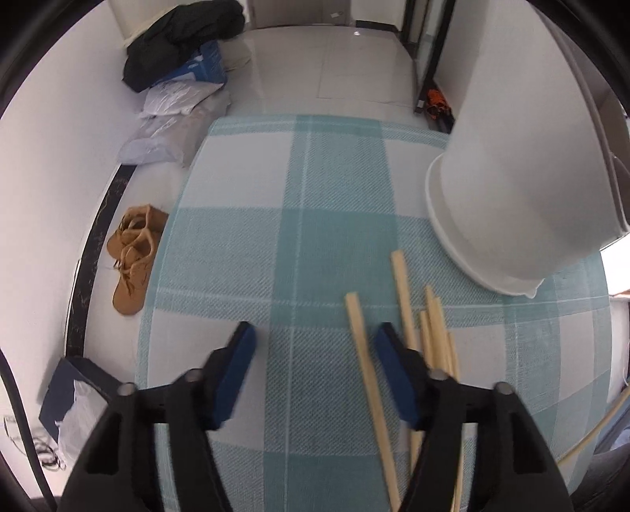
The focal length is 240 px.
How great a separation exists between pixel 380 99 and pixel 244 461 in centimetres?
113.3

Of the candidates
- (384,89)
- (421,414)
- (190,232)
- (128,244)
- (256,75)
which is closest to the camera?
(421,414)

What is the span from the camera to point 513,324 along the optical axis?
4.69 inches

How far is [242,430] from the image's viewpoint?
105 millimetres

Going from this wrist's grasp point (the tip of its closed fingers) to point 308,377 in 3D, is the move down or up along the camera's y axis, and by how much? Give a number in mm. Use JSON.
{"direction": "down", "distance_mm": 21}

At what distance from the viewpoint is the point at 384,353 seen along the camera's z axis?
0.101 meters

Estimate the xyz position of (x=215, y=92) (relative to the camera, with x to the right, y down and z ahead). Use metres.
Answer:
(-0.391, -0.700, 0.718)

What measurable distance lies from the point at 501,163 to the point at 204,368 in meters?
0.138

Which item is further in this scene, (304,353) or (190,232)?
(190,232)

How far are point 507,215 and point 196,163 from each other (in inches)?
8.04

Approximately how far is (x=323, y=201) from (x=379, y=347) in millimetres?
93

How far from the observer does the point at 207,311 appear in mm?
126

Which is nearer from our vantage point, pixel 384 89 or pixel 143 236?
pixel 143 236

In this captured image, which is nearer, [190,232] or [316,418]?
[316,418]

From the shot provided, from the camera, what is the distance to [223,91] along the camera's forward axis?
0.742 metres

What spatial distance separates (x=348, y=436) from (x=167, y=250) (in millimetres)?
156

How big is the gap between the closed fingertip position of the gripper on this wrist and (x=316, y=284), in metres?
0.026

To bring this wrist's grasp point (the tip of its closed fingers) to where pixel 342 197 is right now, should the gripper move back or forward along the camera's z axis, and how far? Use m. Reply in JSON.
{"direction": "forward", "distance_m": 0.020}

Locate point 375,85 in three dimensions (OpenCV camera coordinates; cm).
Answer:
(27.9, -84.2, 85.9)

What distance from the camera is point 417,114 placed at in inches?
30.63

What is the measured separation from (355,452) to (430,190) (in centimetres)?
15.7

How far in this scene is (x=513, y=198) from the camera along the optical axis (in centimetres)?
7.0

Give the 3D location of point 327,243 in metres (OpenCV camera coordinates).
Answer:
(0.008, -0.014, 0.140)

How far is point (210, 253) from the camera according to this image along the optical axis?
13.8 cm

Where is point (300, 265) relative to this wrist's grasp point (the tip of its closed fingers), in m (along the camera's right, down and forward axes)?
(-0.008, -0.037, 0.005)

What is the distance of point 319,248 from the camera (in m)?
0.139

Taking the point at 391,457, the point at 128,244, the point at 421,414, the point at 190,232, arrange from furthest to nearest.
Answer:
the point at 128,244, the point at 190,232, the point at 391,457, the point at 421,414
